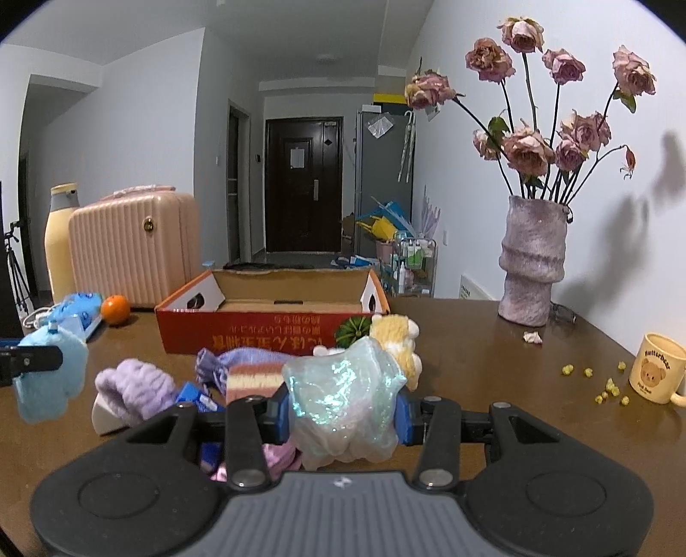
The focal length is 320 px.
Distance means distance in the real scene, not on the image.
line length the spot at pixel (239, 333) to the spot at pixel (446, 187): 1.772 m
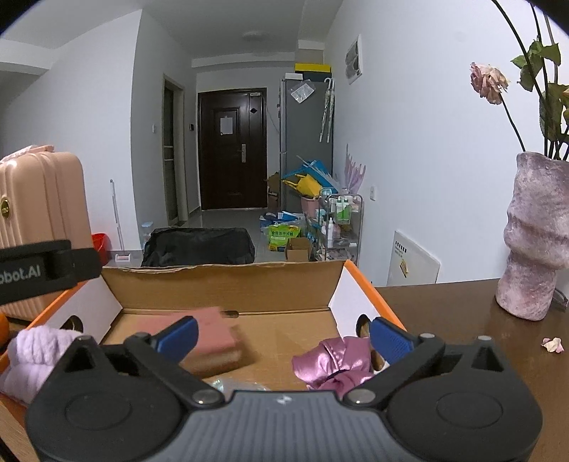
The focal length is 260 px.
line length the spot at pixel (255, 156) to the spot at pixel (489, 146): 4.112 m
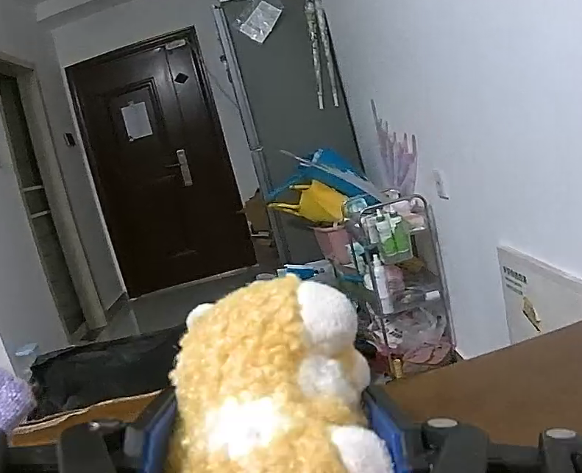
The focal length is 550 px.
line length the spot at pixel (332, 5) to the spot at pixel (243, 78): 0.621 m
